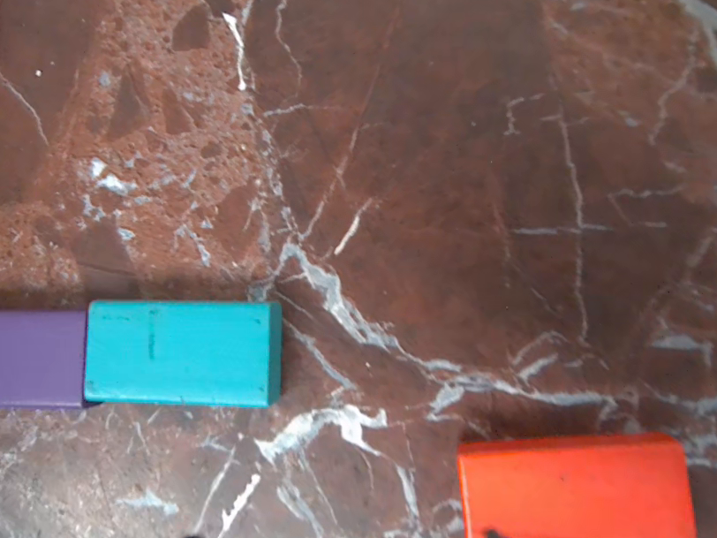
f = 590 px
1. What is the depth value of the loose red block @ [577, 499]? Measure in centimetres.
The camera is 16.9 centimetres from the loose red block @ [577, 499].
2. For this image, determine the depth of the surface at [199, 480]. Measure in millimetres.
The surface at [199, 480] sits about 198 millimetres away.
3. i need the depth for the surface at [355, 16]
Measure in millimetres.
It's about 197 millimetres away.
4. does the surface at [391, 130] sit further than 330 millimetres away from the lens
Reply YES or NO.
NO
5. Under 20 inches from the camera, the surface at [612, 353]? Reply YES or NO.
YES
